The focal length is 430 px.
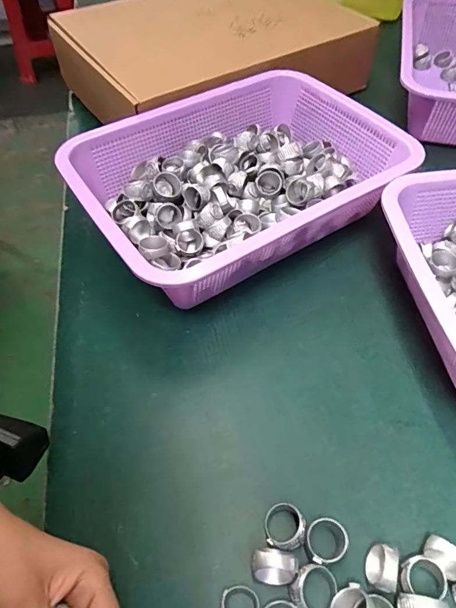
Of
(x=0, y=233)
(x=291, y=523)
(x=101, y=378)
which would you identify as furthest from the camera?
(x=0, y=233)

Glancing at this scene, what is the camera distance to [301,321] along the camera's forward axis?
0.39m

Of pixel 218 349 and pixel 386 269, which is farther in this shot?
pixel 386 269

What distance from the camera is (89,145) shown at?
0.41 metres

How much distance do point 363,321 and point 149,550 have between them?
0.825 feet

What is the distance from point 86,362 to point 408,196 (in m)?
0.32

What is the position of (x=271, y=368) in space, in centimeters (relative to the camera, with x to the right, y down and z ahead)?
(3.7, 5.4, 36.1)

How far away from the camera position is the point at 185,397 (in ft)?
1.14

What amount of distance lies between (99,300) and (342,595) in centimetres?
29.5

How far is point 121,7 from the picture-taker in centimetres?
54.3

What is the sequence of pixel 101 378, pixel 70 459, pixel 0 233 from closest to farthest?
1. pixel 70 459
2. pixel 101 378
3. pixel 0 233

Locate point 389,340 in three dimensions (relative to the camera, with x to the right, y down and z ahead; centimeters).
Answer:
(14.3, 3.2, 38.2)

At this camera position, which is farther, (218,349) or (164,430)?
(218,349)

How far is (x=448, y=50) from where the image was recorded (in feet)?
2.21

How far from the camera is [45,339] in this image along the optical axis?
4.390 feet

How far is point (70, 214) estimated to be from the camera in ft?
1.50

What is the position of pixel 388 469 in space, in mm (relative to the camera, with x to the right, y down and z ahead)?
(115, 118, 310)

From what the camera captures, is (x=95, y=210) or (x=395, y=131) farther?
(x=395, y=131)

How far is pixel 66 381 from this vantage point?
351 mm

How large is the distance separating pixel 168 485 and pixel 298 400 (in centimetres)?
11.6

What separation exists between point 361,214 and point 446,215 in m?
0.08

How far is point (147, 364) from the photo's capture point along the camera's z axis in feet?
1.19

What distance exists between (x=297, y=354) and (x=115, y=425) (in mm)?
158
